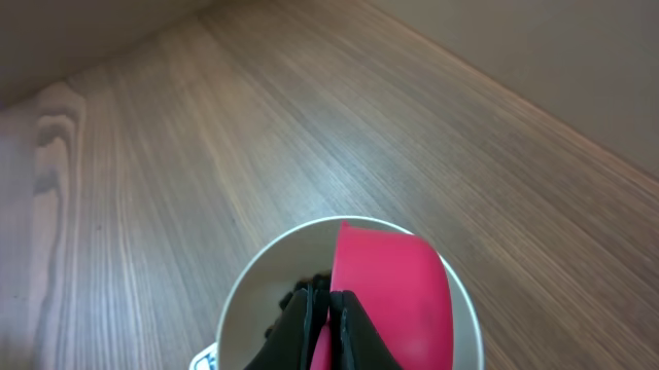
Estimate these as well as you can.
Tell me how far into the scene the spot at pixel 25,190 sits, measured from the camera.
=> Roughly 52.1 centimetres.
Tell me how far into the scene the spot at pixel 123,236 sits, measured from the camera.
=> Roughly 42.4 centimetres.
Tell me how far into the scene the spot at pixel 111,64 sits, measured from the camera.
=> Roughly 69.1 centimetres.
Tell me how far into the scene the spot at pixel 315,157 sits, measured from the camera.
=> Roughly 42.9 centimetres.
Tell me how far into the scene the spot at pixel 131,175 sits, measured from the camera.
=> Roughly 48.6 centimetres.
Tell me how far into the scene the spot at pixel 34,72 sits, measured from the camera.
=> Roughly 67.1 centimetres.
